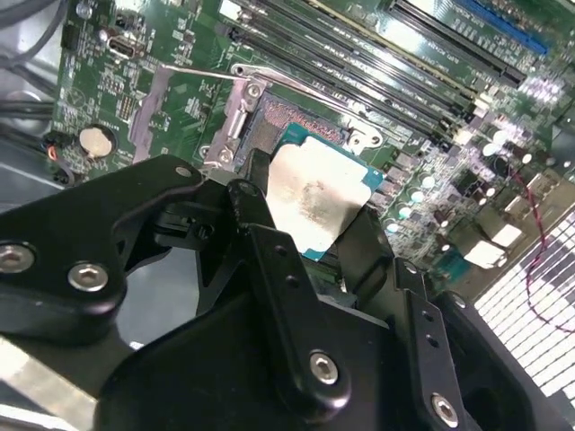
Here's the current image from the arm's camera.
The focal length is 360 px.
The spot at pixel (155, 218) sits 0.099 metres from the camera.
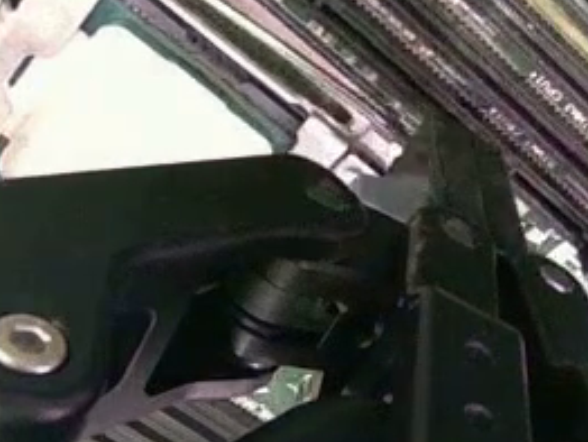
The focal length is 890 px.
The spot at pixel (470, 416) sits 0.083 metres from the camera.
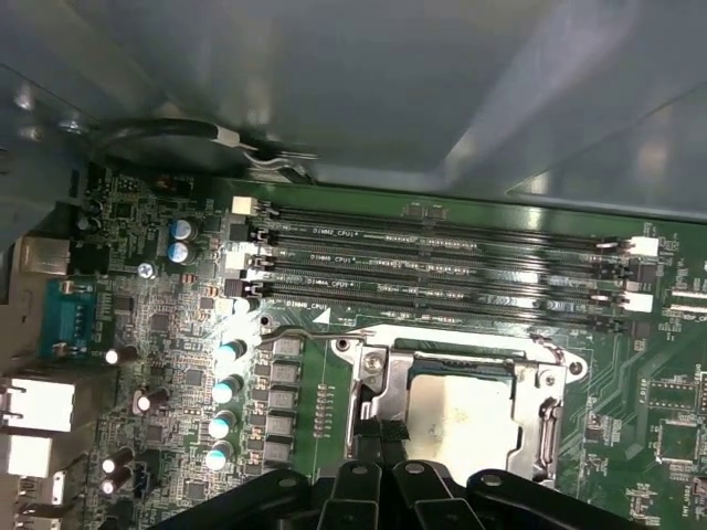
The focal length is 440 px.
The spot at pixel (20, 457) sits 0.151 metres from the camera.
